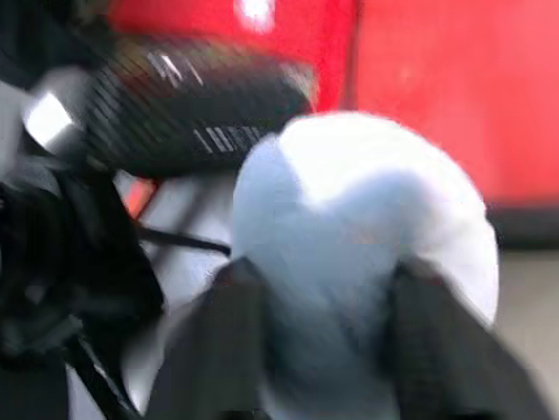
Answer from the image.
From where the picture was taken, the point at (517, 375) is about 69 mm away.
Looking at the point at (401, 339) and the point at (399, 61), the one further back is the point at (399, 61).
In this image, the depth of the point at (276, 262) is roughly 88 mm.
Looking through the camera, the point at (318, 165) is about 94 mm away.
